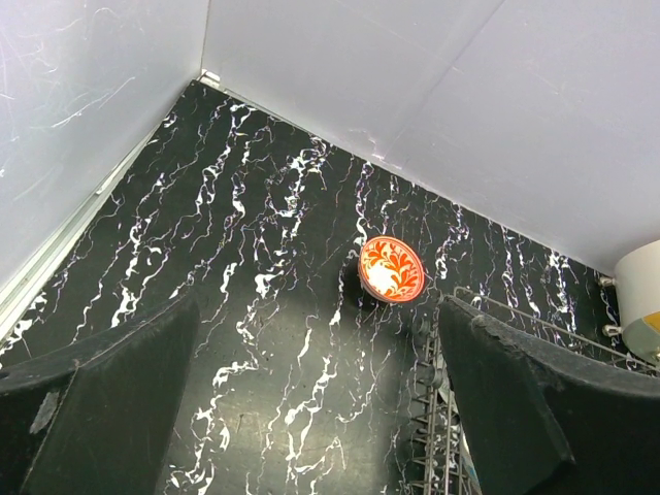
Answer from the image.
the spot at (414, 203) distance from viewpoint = 32.1 inches.
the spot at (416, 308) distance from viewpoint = 27.3 inches.
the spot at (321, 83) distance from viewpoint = 29.1 inches.
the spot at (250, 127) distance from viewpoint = 29.7 inches.
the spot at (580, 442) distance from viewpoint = 2.6 inches.
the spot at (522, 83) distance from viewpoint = 25.8 inches.
